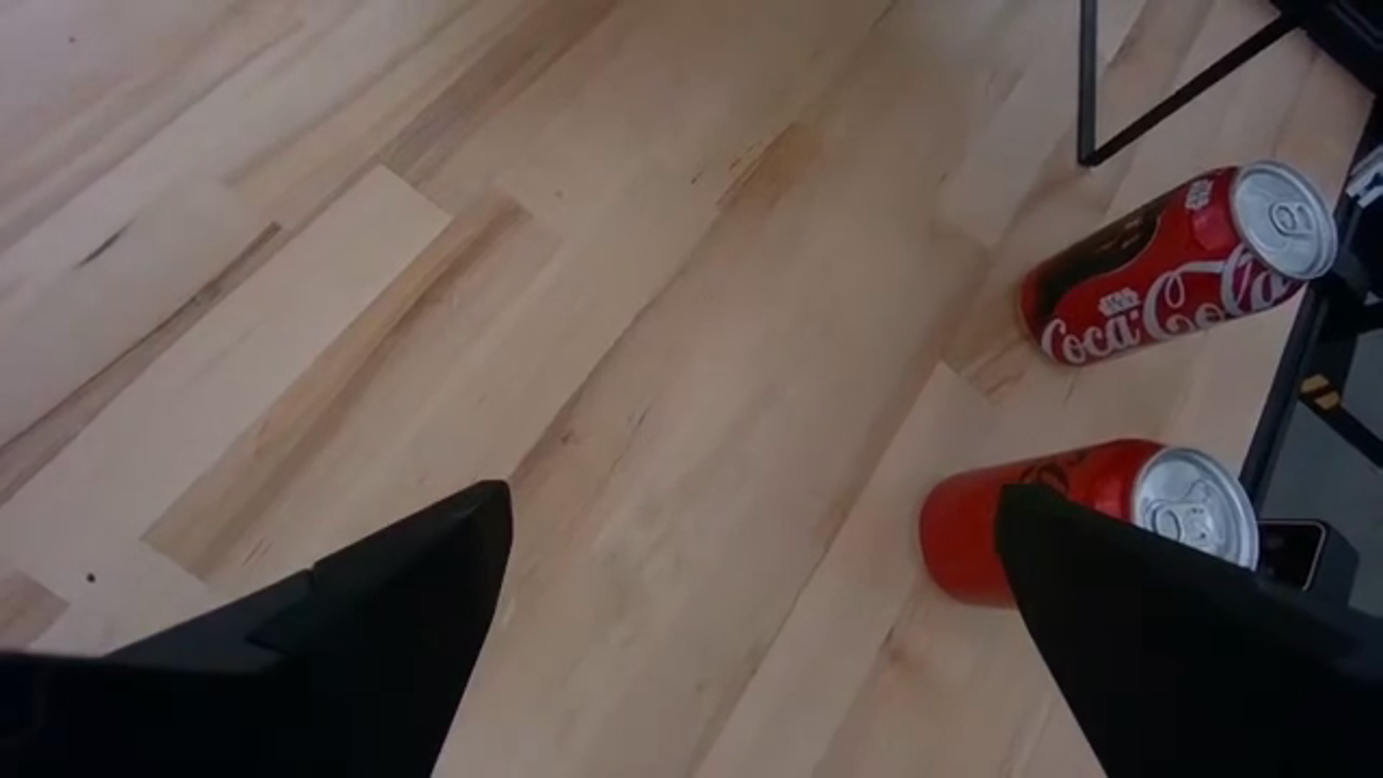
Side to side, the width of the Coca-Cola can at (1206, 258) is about 0.060 m.
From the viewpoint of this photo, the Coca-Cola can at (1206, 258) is 0.288 m away.
